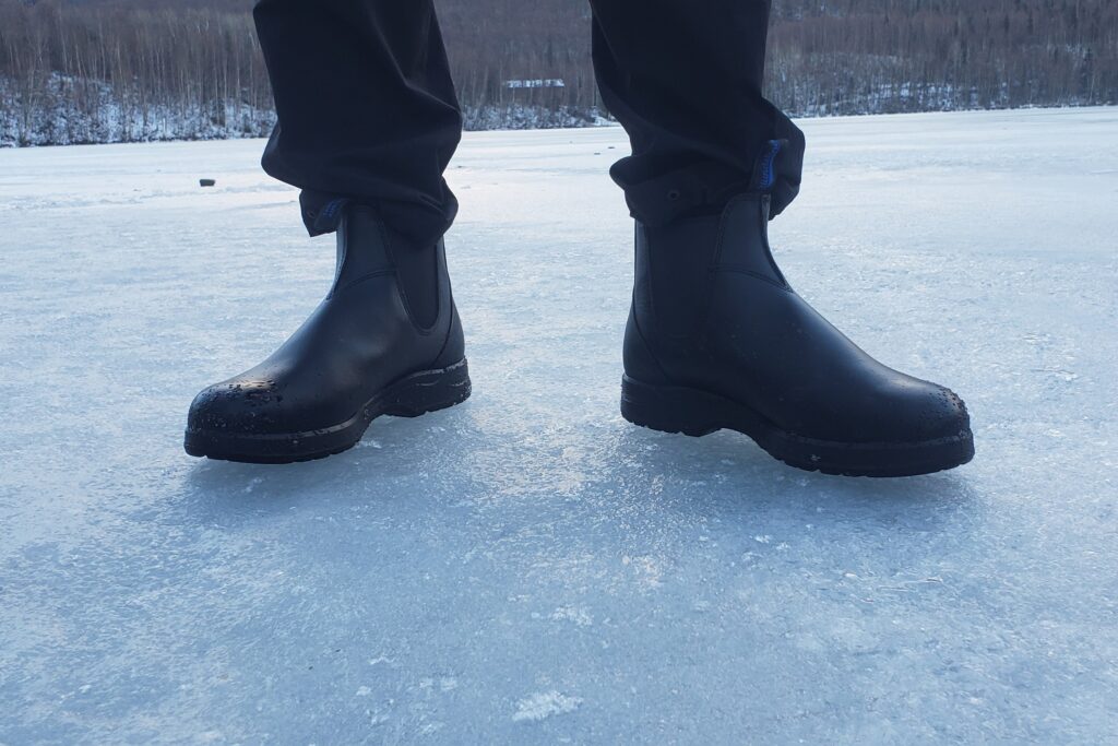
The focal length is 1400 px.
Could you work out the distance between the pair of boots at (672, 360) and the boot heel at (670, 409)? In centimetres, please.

It comes to 3.6 cm.

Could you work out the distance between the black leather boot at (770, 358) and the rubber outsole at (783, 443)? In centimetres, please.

It comes to 6.4 cm.

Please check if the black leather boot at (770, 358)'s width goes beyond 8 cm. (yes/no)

Yes

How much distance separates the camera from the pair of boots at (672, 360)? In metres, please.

1.053 m or so.

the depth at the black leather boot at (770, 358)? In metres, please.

The depth is 1.003 m.

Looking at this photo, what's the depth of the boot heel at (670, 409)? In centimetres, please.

Approximately 105.1 cm.

